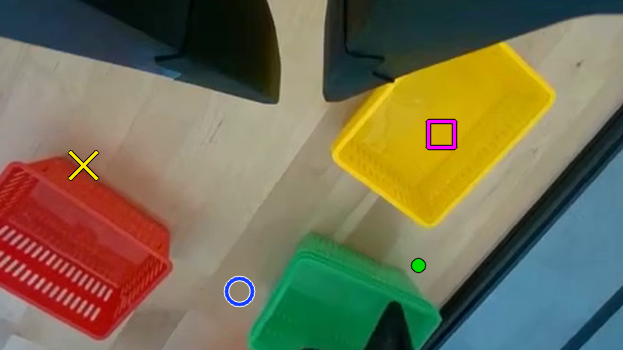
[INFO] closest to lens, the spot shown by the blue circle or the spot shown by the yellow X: the spot shown by the yellow X
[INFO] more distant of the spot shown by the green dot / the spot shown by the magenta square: the spot shown by the green dot
